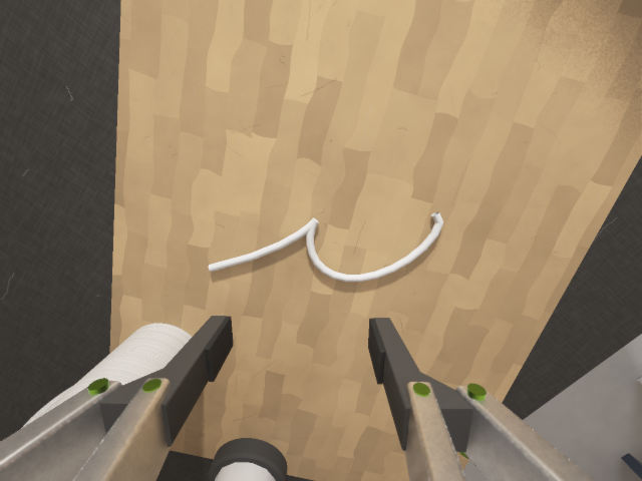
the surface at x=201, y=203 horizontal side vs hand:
left
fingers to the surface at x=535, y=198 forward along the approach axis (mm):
129
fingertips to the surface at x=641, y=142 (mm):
306
